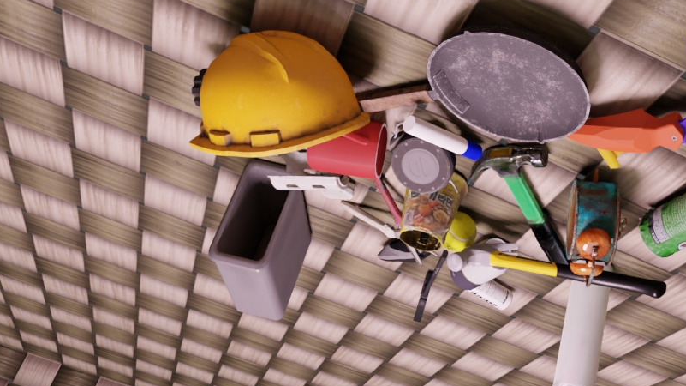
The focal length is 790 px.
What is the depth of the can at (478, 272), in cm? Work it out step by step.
Edges: (452, 278), (515, 244)
Physical size across the line of sight ~ 12.2 cm
Size in pixels = sqrt((515 - 452)**2 + (278 - 244)**2) = 72 px
Depth = focal length * physical size / size in pixels = 790 * 12.2 / 72 = 133.9 cm
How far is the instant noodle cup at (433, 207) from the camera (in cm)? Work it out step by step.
Edges: (454, 172), (419, 250)
Physical size across the line of sight ~ 13.0 cm
Size in pixels = sqrt((454 - 419)**2 + (250 - 172)**2) = 85 px
Depth = focal length * physical size / size in pixels = 790 * 13.0 / 85 = 120.8 cm
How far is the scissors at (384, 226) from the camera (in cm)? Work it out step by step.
Edges: (376, 179), (423, 254)
Physical size across the line of sight ~ 14.7 cm
Size in pixels = sqrt((423 - 376)**2 + (254 - 179)**2) = 89 px
Depth = focal length * physical size / size in pixels = 790 * 14.7 / 89 = 130.5 cm
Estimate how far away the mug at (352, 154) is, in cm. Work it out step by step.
Edges: (307, 150), (385, 150)
Physical size across the line of sight ~ 11.0 cm
Size in pixels = 385 - 307 = 78 px
Depth = focal length * physical size / size in pixels = 790 * 11.0 / 78 = 111.4 cm
